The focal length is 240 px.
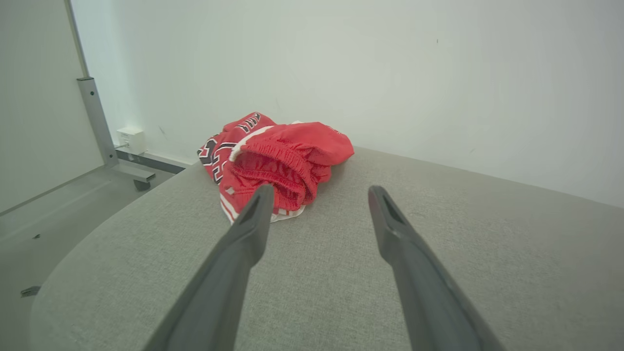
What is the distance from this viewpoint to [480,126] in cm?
63.1

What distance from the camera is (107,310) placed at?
201 millimetres

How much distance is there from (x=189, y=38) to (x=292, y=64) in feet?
1.14

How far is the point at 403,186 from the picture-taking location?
381 mm

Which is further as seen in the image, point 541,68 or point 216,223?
point 541,68

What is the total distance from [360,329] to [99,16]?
46.57 inches

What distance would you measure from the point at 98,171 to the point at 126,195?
128mm

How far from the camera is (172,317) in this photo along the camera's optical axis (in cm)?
5.6

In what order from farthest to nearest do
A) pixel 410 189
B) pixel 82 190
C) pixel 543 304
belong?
pixel 82 190
pixel 410 189
pixel 543 304

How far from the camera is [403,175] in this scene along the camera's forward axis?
0.42 meters

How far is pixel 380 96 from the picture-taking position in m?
0.66

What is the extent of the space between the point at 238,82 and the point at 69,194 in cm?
67.3

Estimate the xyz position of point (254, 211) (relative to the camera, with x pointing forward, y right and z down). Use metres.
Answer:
(0.092, -0.023, 0.010)

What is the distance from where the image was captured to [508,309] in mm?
219

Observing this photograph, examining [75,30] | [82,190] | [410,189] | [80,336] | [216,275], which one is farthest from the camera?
[82,190]

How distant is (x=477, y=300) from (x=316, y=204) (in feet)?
0.67

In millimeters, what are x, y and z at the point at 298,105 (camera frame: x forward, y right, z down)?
(729, -45, -248)

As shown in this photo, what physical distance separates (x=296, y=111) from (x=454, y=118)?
45.1 centimetres

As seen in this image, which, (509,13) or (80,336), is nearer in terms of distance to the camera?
(80,336)

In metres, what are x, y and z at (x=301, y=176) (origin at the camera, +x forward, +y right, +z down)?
(0.270, -0.013, -0.010)

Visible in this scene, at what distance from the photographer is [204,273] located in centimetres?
6.6

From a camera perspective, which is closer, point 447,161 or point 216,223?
point 216,223

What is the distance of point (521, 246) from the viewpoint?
0.29 meters
